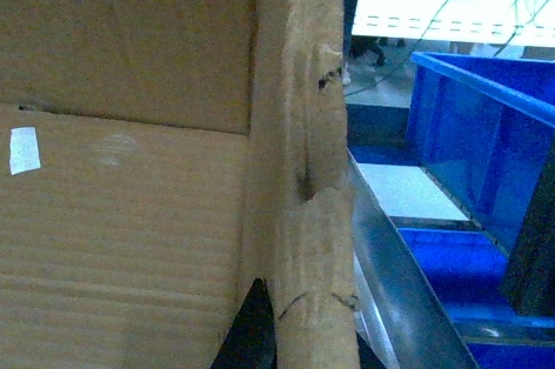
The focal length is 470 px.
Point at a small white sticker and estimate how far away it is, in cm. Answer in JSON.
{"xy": [25, 148], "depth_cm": 27.9}
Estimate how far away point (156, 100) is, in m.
0.271
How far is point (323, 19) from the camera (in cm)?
8.6
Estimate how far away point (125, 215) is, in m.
0.261
